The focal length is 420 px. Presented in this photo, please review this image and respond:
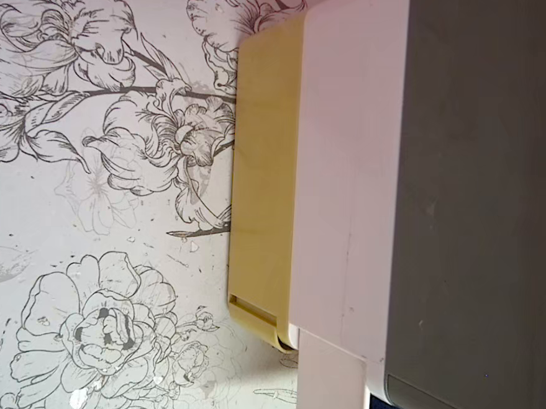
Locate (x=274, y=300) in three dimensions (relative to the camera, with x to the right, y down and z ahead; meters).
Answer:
(-0.001, 0.058, 0.269)

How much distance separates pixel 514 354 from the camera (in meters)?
0.158

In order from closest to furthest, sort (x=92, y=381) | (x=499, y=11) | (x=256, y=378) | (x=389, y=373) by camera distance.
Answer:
(x=499, y=11) < (x=389, y=373) < (x=92, y=381) < (x=256, y=378)

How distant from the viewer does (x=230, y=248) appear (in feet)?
1.032

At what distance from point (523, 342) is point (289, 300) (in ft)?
0.418

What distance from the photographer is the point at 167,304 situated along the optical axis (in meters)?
0.290

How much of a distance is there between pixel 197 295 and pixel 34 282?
0.368 feet

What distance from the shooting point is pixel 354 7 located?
0.221 metres

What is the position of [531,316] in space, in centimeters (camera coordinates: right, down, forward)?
(8.6, 3.6, 15.4)

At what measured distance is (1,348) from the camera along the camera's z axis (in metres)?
0.229

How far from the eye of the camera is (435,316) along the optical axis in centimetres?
18.2

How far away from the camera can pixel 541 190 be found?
153 mm

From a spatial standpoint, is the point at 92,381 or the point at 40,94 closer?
the point at 40,94

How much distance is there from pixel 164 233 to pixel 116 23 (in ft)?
0.435

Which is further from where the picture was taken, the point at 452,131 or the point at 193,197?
the point at 193,197

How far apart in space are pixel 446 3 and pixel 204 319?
237 millimetres

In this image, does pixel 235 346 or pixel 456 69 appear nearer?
pixel 456 69

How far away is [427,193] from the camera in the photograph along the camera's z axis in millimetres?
186

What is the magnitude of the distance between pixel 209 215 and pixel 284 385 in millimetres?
158

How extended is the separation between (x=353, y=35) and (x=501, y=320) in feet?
0.460

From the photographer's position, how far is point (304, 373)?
252 millimetres

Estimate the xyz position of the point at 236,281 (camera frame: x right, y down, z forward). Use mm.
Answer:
(-29, 53, 307)

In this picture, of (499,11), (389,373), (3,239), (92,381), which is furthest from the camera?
(92,381)
